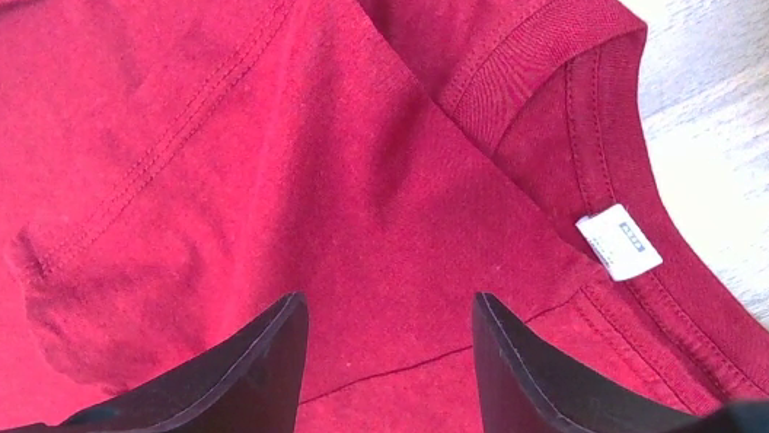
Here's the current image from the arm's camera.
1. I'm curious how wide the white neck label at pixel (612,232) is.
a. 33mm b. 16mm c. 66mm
b
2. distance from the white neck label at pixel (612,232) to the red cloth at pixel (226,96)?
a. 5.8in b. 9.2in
a
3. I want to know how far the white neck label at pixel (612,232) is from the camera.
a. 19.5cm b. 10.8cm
a
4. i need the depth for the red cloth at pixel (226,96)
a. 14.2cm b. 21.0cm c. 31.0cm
b
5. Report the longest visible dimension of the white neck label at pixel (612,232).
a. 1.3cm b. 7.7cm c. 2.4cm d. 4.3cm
c
